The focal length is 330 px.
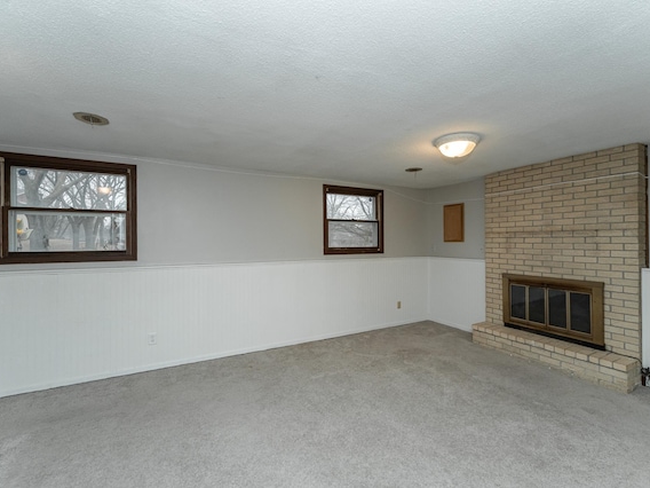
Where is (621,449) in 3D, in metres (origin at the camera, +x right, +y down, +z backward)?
(1.98, 1.37, -2.16)

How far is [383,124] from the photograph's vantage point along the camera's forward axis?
2642 millimetres

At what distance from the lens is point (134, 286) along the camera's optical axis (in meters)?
3.64

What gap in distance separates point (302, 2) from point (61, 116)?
223 cm

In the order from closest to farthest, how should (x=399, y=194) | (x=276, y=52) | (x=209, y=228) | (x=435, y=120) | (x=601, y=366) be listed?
(x=276, y=52)
(x=435, y=120)
(x=601, y=366)
(x=209, y=228)
(x=399, y=194)

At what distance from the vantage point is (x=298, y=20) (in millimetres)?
1402

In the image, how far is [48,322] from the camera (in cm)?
328

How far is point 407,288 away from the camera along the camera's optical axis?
18.1 feet

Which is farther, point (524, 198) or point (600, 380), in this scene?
point (524, 198)

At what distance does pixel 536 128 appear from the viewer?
2.74m

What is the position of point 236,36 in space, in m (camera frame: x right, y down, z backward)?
(-0.40, -0.95, -1.51)

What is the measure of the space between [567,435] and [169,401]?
10.4ft

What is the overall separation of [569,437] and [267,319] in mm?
3265

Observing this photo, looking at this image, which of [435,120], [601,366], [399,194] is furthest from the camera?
[399,194]

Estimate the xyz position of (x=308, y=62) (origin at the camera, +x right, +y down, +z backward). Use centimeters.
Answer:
(-9, -95, -173)

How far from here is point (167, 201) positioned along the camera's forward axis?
3832 mm

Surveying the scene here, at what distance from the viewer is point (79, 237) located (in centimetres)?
350

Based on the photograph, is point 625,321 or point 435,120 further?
point 625,321

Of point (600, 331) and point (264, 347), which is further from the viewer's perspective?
point (264, 347)

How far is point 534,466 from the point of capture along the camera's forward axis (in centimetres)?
201

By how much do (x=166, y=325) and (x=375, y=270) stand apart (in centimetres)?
302

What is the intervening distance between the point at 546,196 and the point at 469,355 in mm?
2121

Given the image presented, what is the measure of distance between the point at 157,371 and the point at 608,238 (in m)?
5.00
